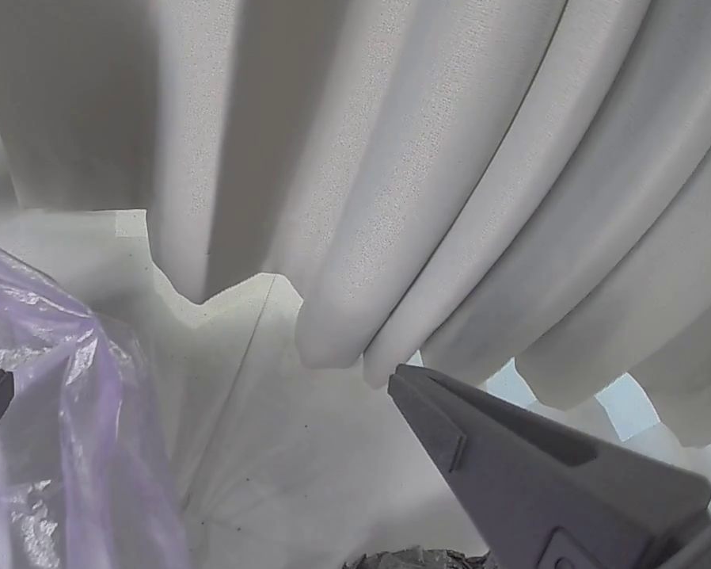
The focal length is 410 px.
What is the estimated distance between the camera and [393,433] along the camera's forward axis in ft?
1.354

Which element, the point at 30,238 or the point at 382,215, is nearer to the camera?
the point at 382,215

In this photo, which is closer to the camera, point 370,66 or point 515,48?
point 515,48

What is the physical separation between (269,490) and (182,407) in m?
0.103

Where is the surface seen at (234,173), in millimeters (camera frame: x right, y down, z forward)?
(-81, -75, 267)

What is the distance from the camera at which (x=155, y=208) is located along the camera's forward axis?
0.330 m

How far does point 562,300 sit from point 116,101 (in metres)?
0.395

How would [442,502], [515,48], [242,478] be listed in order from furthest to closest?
[442,502] → [242,478] → [515,48]

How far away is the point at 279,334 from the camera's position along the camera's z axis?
1.396 feet

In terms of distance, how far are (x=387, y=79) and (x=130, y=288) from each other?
0.322 meters

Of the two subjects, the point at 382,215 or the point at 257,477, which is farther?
the point at 257,477

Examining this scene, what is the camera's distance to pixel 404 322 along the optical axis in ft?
1.100

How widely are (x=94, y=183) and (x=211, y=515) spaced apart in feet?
1.117

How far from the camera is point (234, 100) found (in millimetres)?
215

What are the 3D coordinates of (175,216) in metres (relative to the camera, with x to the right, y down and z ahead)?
(-0.141, -0.051, 0.301)

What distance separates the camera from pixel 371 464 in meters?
0.387

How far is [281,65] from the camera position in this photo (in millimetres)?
222

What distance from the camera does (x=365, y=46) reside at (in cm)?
24.4

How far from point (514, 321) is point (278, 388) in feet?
0.695

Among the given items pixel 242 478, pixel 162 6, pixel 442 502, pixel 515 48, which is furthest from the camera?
pixel 442 502

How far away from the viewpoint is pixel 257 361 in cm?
40.0

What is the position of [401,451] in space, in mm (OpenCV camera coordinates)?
(49, 157, 405)

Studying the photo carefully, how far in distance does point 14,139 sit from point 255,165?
0.833 ft
